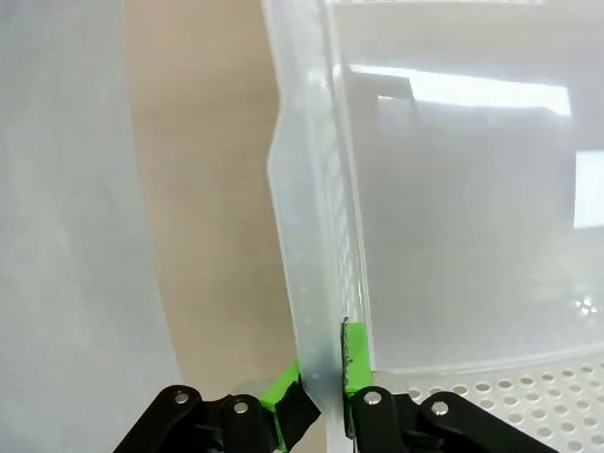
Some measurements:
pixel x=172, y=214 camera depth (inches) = 8.3
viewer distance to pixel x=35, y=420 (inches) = 60.5
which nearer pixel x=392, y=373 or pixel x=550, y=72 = pixel x=550, y=72
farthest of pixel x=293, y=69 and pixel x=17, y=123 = pixel x=17, y=123
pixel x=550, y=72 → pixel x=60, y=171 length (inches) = 54.2
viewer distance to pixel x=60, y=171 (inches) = 47.5
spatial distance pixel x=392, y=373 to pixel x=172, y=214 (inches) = 5.5
